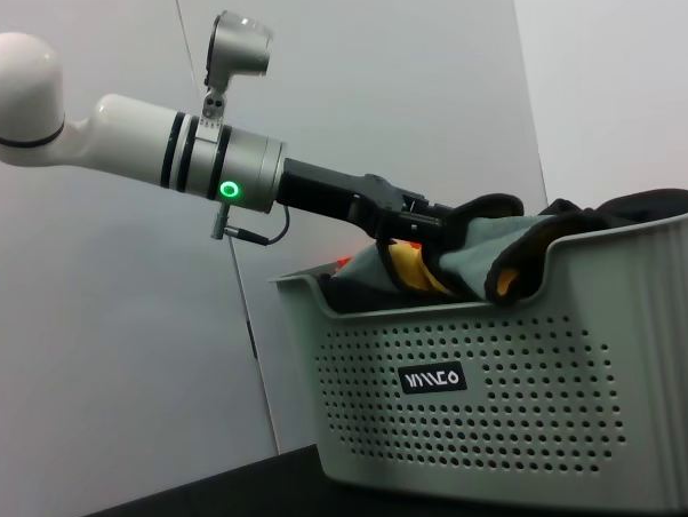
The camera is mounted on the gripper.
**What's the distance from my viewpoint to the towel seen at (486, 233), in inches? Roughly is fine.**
~20 in

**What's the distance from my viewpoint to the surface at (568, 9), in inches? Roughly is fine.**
~32 in

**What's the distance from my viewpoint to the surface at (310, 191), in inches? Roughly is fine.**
~20 in

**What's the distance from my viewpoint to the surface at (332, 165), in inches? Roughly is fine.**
~31 in

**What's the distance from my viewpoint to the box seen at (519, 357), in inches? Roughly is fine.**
~19 in

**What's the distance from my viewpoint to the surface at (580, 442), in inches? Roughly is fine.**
~19 in

